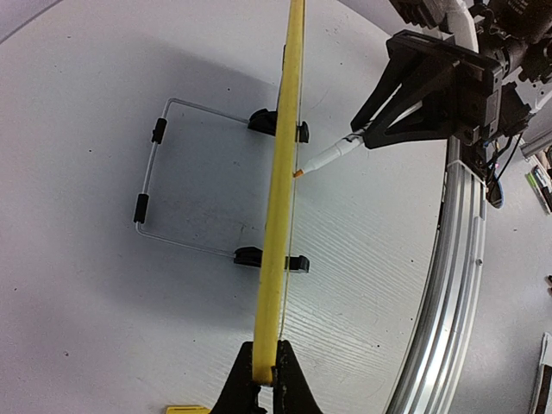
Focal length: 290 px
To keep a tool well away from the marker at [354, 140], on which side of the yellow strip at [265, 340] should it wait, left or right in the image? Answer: left
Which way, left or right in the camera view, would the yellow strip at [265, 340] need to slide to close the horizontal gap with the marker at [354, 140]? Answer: right
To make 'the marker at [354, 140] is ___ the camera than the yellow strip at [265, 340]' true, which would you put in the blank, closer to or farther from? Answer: farther from
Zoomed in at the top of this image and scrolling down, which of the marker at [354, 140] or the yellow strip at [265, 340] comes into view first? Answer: the marker
